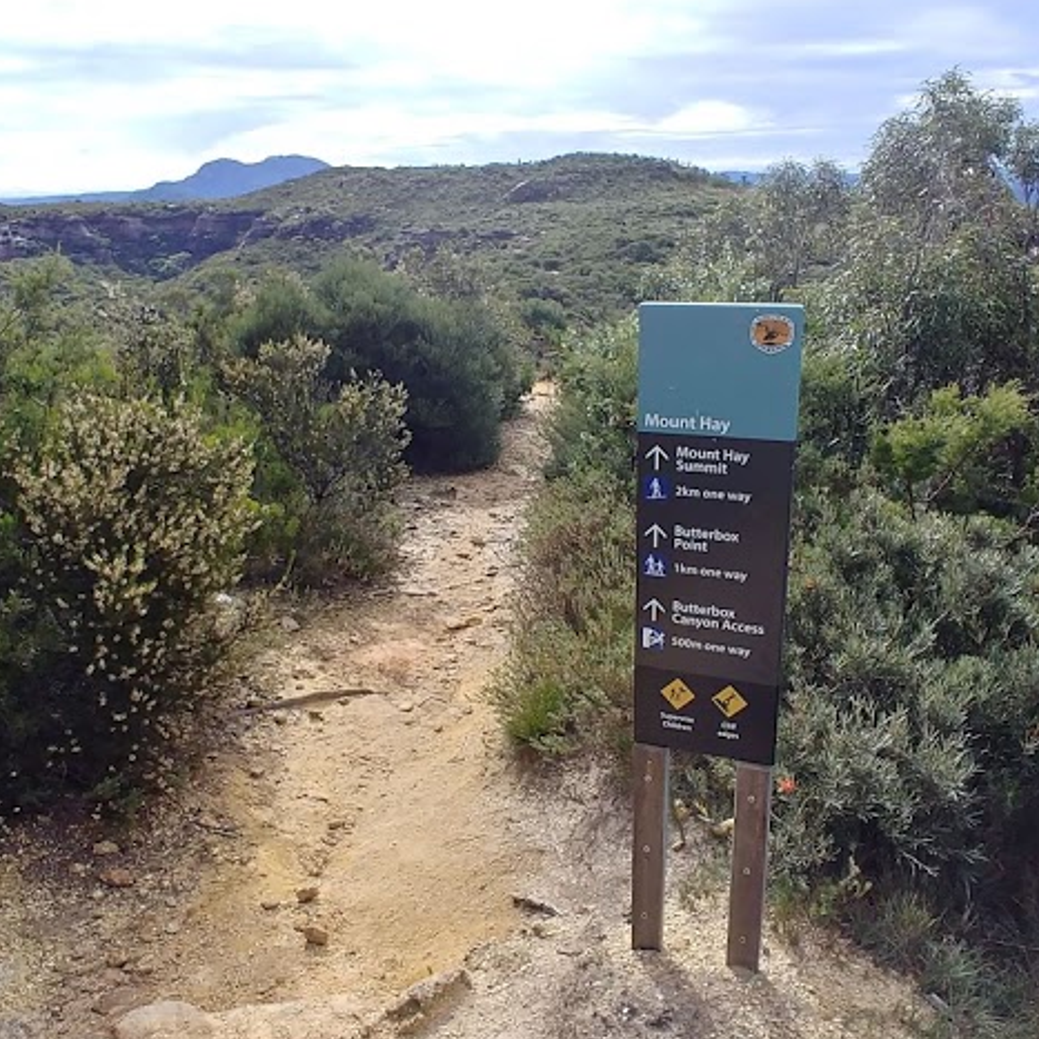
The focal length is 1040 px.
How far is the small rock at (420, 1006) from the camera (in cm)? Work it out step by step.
Opposite edges: (385, 1025), (468, 972)
Physical size ≈ 35.7 cm
Apparent size = √((468 − 385)² + (1025 − 972)²) = 98 px
Depth = focal length × physical size / apparent size = 1040 × 35.7 / 98 = 378.9 cm
